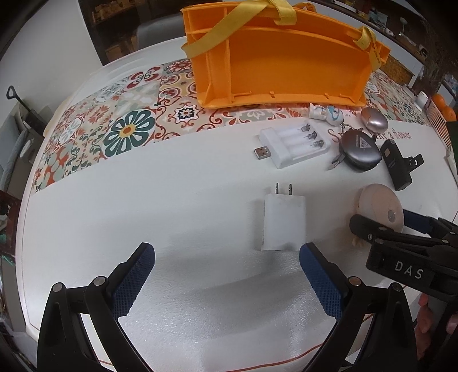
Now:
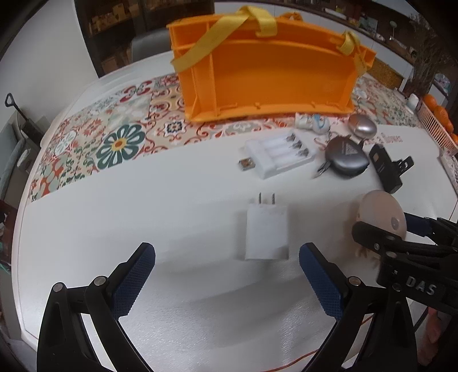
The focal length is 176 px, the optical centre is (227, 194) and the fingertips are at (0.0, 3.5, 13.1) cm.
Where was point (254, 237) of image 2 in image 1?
[272, 228]
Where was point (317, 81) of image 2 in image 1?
[331, 73]
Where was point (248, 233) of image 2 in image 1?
[266, 223]
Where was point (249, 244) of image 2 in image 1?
[267, 235]
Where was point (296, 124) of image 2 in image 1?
[311, 115]
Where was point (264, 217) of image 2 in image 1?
[282, 209]
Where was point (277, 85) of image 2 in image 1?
[292, 75]
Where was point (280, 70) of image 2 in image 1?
[296, 60]
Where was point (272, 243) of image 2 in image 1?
[290, 234]
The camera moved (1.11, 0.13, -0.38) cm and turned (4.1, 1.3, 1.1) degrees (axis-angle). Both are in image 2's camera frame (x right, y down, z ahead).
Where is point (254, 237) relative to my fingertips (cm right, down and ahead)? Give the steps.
Match in image 1: (272, 228)
Lens distortion: small
Without the rotation = (272, 228) rotated by (-4.1, -1.3, -1.1) degrees = (269, 240)
Parallax in x = 269 - 254 = 15 px
Pixels from centre = 269 - 227 = 42 px
Depth = (focal length × move right - pixels from centre × move ahead) / parallax = (176 × 1.11 - 42 × (-0.38)) / 15 = (195.36 - (-15.96)) / 15 = 211.32 / 15 = 14.1 cm
Right of the camera = (x - centre x) × depth / focal length = (254 - 227) × 14.1 / 176 = 2.2 cm
Down from the camera = (y - centre y) × depth / focal length = (237 - 194) × 14.1 / 176 = 3.4 cm
From the fingertips = (right, down, depth) - fingertips = (2.2, 3.4, 14.1) - (0.0, 3.5, 13.1) = (2.2, -0.1, 1.0) cm
Would the fingertips close on that exact spot? maybe
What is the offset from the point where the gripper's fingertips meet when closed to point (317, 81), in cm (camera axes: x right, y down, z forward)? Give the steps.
Match in image 1: (331, 73)
Lens distortion: too large to triangulate
Depth ≈ 19.2 cm
Right of the camera ≈ 13.1 cm
Down from the camera ≈ -16.5 cm
From the fingertips = (right, down, depth) - fingertips = (13.1, -16.5, 19.2) - (0.0, 3.5, 13.1) = (13.1, -20.0, 6.1) cm
Would the fingertips close on that exact spot? no
